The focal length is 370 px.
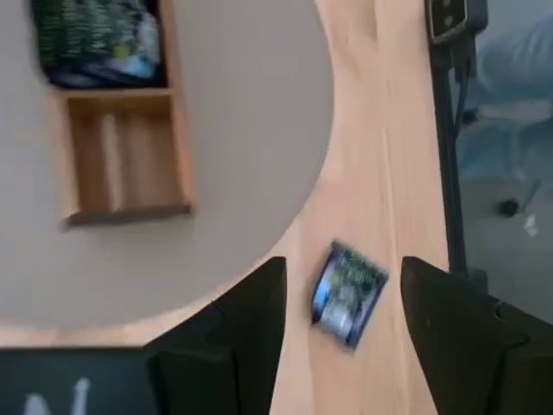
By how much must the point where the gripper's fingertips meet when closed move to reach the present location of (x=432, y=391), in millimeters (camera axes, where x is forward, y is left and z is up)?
(-25, -16, -23)

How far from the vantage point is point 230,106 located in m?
0.304

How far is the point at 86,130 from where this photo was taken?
0.886ft

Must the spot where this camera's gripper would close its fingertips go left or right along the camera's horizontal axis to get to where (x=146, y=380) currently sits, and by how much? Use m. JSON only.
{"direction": "left", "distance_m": 0.032}

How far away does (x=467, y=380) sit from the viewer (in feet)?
0.220

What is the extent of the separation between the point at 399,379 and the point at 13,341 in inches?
11.80

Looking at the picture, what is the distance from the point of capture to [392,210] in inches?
13.17

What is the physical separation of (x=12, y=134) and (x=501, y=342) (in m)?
0.310

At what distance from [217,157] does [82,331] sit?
0.513ft

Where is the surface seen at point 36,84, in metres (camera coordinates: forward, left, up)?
(0.274, 0.166, 0.085)

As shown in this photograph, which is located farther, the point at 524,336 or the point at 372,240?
the point at 372,240

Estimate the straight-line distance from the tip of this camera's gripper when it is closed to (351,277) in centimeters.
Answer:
21.5

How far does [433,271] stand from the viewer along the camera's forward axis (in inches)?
3.52

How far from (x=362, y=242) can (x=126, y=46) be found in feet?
0.756

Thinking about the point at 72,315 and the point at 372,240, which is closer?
the point at 72,315

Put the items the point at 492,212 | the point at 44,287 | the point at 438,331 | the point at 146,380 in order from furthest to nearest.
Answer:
the point at 492,212 > the point at 44,287 > the point at 438,331 > the point at 146,380

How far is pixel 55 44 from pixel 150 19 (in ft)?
0.202

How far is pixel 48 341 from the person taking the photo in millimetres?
266

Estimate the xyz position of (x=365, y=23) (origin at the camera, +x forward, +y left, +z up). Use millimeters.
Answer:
(339, -83, 170)

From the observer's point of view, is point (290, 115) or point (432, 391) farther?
point (290, 115)

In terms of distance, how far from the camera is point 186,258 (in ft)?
0.948

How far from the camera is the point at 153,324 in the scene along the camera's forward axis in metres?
0.282

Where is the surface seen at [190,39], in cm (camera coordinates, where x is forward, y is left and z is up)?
(29.9, 6.6, 13.1)

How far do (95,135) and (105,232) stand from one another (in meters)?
0.068

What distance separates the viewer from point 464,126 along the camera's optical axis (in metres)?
0.358

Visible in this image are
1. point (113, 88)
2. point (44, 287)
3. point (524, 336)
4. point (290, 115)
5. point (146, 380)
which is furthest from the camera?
point (290, 115)

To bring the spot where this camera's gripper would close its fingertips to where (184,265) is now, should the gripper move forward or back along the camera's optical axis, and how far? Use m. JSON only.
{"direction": "forward", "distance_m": 0.181}
